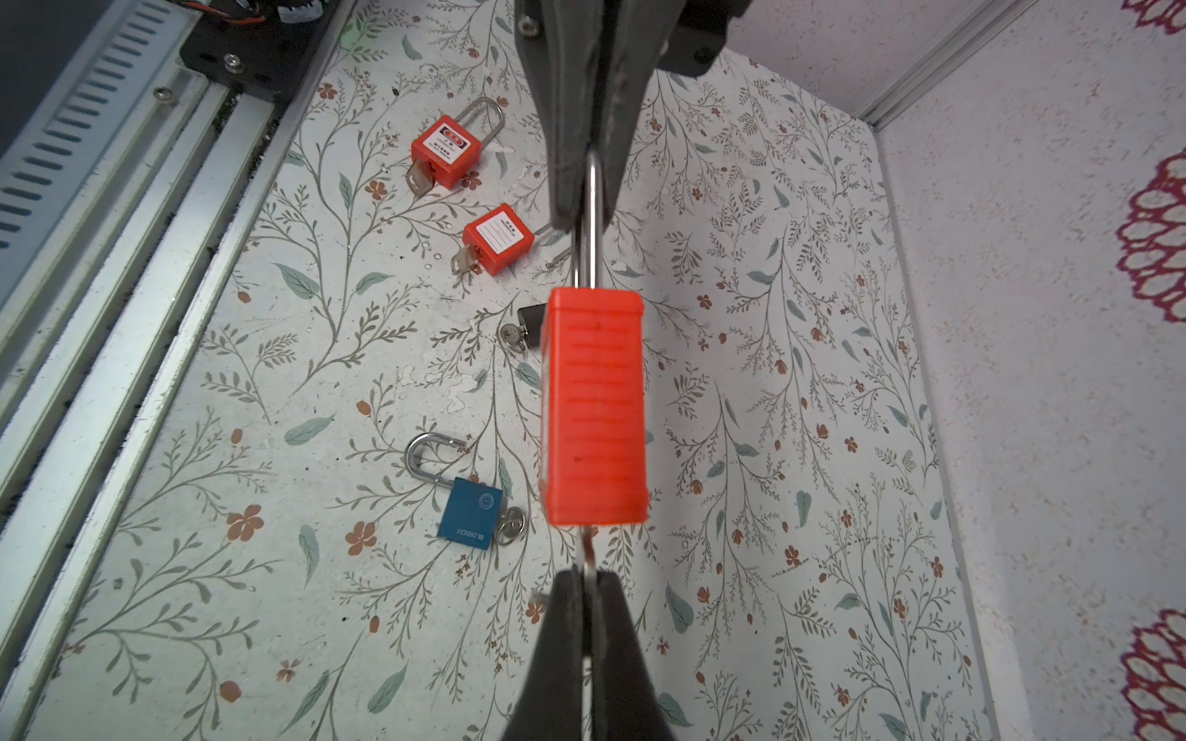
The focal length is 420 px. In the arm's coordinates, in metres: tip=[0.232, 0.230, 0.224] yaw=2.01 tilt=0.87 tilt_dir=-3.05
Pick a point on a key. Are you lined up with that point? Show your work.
Key: pixel (586, 551)
Going straight down, the gripper lands at: (470, 542)
Offset right in the image ≈ -0.002 m
Offset up in the image ≈ 0.009 m (measured parallel to the ground, though from here the point appears below the landing spot)
Image right, in the arm's axes = (cos(yaw), sin(yaw)) = (cos(2.01), sin(2.01)) = (-0.425, 0.905)
Image up, in the arm's axes = (-sin(yaw), cos(yaw)) = (-0.905, -0.425)
Move = offset right × image right + offset up × image up = -0.002 × (-0.425, 0.905) + 0.009 × (-0.905, -0.425) = (-0.007, -0.006) m
Goal = tip + move = (0.232, 0.230) + (-0.007, -0.006) = (0.225, 0.224) m
Distance to move = √((-0.007)² + (-0.006)²) = 0.009 m
Lined up (within 0.02 m)? 0.009 < 0.02, so yes
